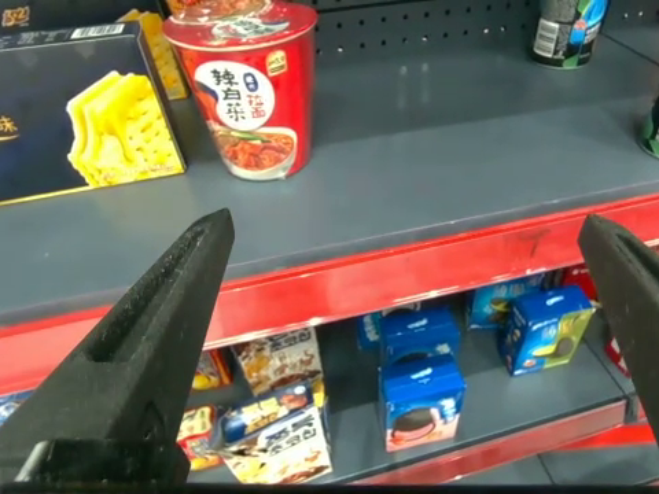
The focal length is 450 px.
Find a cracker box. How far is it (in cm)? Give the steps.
Position in the image: (48, 117)
Opposite edges: (34, 32), (62, 194)
Size in pixels = √((62 − 34)² + (194 − 32)²) = 164 px
Actual size ≈ 11.0 cm
Depth = focal length × actual size / size in pixels = 450 × 11.0 / 164 = 30.2 cm
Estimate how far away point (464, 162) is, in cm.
34.0
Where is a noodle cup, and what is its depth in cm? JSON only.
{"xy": [245, 83], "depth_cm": 28.1}
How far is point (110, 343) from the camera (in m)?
0.083
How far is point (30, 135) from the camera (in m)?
0.302
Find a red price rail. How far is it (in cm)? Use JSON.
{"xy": [481, 254], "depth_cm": 30.3}
